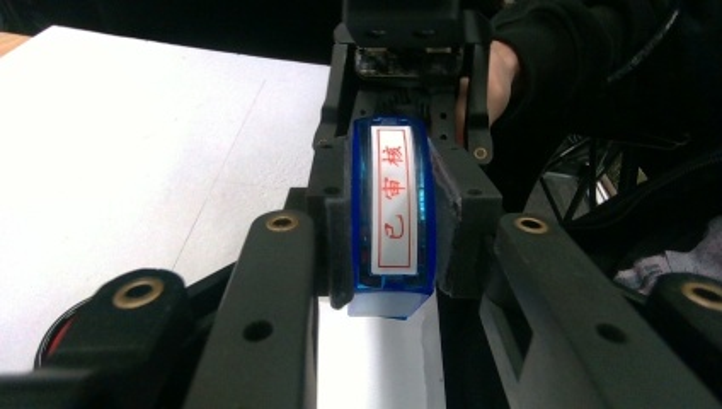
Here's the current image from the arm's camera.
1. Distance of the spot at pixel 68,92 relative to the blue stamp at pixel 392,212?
46.0 cm.
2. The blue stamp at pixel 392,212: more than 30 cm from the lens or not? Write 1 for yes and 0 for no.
0
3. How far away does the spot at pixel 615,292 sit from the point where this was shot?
6.1 cm.
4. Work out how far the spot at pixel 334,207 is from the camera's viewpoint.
8.8 cm.
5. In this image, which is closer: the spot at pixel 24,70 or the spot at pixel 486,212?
The spot at pixel 486,212.
